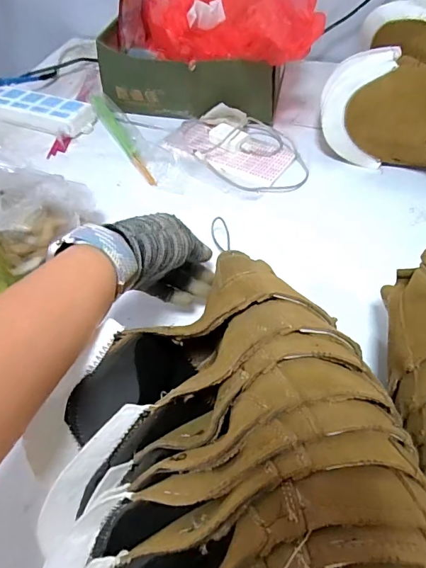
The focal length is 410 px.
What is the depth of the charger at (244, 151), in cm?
68.8
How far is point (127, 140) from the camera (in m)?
0.715
